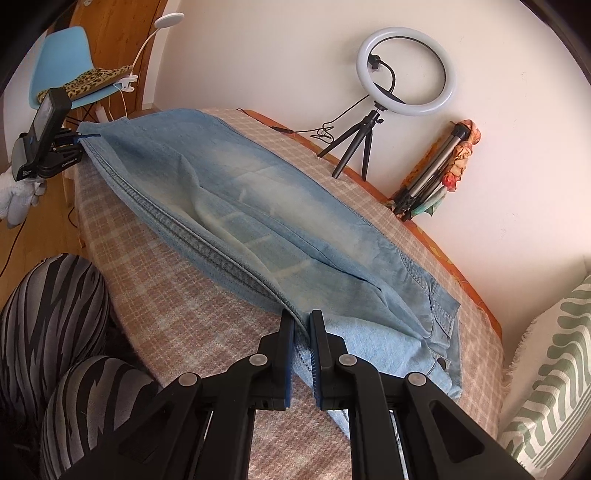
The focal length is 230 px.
Operator: How much distance separates the camera from pixel <385, 213> (mm)?
Robot: Approximately 520 millimeters
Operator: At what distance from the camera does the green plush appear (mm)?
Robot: Green plush not found
Operator: Say the depth of the small tripod @ <368, 128>. (Unit: mm)
Robot: Approximately 483 millimeters
